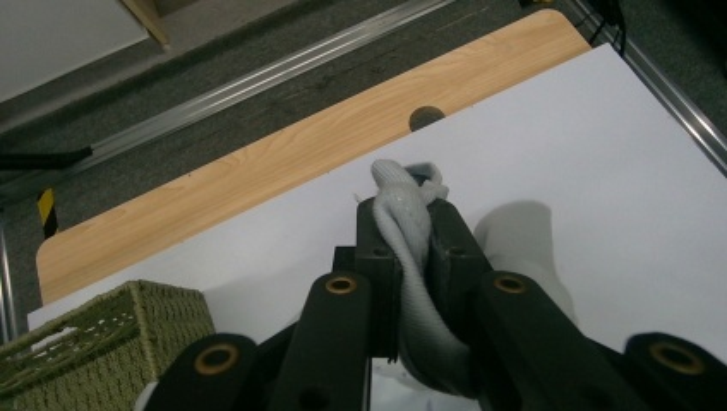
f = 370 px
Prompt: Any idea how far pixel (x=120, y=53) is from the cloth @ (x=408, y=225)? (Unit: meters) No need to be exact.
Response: 1.60

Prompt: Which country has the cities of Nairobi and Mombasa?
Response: Nairobi and Mombasa are both in Kenya.

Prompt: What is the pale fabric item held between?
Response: The black gripper jaws

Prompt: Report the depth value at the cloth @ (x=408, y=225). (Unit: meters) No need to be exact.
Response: 0.09

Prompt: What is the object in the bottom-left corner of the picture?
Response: A green woven basket

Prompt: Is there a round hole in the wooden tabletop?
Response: Yes, there is a round hole near the table's far edge.

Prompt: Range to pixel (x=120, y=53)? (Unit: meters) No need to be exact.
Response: 1.31

